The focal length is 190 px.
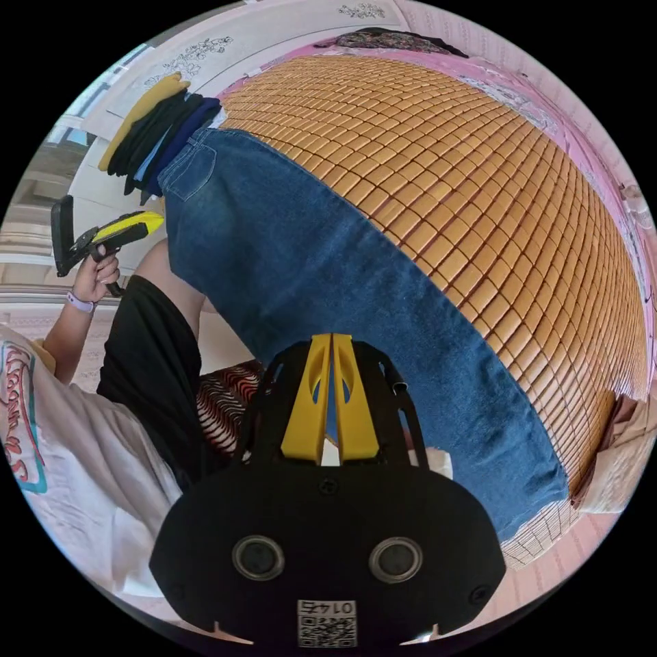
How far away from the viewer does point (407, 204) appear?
0.18m

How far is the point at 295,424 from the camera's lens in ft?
0.22

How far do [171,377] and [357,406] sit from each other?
30.9cm

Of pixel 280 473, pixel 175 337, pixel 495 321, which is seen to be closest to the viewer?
pixel 280 473

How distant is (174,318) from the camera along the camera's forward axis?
0.877 feet

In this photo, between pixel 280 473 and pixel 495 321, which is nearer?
pixel 280 473

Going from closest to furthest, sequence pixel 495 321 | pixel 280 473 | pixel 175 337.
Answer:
1. pixel 280 473
2. pixel 495 321
3. pixel 175 337

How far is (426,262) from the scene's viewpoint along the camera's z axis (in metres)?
0.18

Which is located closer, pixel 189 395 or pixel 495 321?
pixel 495 321

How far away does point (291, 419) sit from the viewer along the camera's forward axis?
68 millimetres

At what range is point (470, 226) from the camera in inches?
6.48

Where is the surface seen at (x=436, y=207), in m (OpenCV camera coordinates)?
(0.120, -0.146, 0.171)

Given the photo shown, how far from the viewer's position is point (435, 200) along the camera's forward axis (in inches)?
6.74

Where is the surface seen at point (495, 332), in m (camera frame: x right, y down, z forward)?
(0.176, -0.003, 0.162)

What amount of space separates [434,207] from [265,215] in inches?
7.94

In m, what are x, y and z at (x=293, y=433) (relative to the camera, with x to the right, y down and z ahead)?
(-0.014, 0.035, 0.064)

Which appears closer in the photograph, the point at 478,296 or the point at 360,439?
the point at 360,439

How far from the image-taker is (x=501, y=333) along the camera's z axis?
0.525ft

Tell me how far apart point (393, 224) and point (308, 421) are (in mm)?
205

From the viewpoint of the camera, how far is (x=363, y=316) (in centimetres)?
19.3

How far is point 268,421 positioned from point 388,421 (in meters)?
0.04

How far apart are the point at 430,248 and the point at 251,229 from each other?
0.21 m
